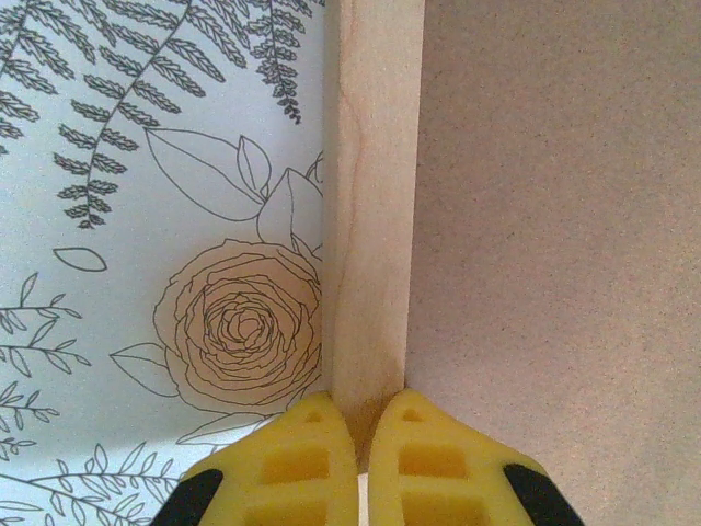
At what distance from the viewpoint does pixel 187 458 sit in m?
0.097

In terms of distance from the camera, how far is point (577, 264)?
10.5 centimetres

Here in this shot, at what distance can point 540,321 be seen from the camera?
106 millimetres

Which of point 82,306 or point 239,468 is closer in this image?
point 239,468

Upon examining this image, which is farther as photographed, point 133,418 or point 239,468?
point 133,418

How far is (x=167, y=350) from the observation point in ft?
0.296

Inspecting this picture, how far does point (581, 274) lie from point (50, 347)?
4.72 inches

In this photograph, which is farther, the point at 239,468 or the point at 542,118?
the point at 542,118

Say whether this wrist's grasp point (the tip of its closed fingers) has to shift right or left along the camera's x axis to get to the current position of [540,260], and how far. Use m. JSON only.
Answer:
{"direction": "right", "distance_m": 0.043}

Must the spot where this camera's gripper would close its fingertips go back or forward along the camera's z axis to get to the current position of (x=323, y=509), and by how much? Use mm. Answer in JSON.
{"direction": "back", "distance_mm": 38}

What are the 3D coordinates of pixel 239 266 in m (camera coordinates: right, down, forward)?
(-0.024, 0.001, 0.090)

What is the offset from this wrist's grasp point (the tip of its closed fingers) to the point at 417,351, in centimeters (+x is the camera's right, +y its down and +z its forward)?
(1.3, -1.4, 0.7)

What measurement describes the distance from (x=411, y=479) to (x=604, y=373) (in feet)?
0.260

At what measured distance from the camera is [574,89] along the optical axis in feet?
0.310

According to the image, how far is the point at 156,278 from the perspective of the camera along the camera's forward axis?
0.087m

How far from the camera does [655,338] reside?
11.4 centimetres

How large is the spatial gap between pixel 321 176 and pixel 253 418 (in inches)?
2.25

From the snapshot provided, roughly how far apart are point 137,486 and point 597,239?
0.403ft

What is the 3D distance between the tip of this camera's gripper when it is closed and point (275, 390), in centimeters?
2.1

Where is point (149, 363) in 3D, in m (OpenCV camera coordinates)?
(-0.044, 0.021, 0.090)

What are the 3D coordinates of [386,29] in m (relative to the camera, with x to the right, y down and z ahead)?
(0.006, -0.043, 0.077)

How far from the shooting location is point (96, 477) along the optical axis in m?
0.093

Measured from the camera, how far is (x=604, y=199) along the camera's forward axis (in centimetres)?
10.2

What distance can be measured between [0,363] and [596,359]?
0.449ft

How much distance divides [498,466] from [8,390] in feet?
0.306
